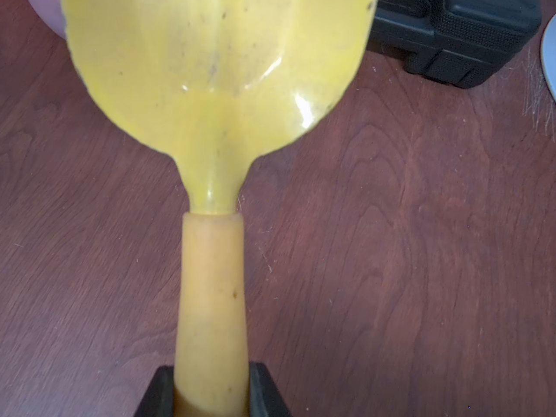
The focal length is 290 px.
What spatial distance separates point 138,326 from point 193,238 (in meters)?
0.128

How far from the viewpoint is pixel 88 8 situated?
7.8 centimetres

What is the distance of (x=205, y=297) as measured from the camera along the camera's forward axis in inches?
3.03

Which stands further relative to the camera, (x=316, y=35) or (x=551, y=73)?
(x=551, y=73)

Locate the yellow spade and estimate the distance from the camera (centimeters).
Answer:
[217,50], 8.9 centimeters

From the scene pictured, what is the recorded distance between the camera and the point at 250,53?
3.62 inches

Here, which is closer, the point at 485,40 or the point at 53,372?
the point at 53,372

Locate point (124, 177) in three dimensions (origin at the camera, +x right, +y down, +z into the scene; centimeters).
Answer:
(-12.1, -2.3, 21.1)

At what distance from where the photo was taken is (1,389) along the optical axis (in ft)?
0.460

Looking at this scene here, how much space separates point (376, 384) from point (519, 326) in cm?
11.0

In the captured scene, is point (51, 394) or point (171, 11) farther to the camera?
point (51, 394)

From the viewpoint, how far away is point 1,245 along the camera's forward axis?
6.69 inches

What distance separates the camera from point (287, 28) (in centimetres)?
9.4

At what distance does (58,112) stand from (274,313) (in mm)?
236

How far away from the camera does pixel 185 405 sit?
0.071 meters

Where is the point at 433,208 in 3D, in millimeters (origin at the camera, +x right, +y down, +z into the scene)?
(116, 1, 260)

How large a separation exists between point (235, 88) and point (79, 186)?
17.7 centimetres

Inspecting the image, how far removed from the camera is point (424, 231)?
25.0 centimetres
